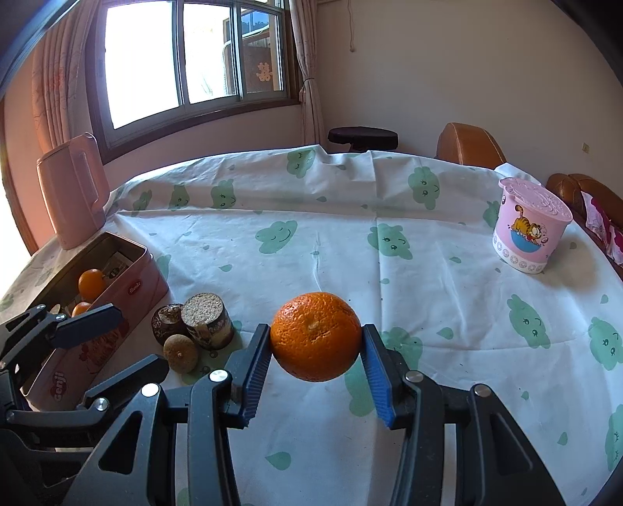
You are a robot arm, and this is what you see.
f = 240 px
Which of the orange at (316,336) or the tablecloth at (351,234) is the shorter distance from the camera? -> The orange
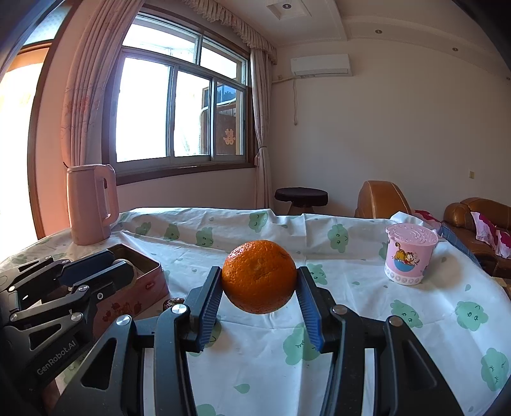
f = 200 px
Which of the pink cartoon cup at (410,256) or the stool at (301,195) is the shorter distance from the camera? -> The pink cartoon cup
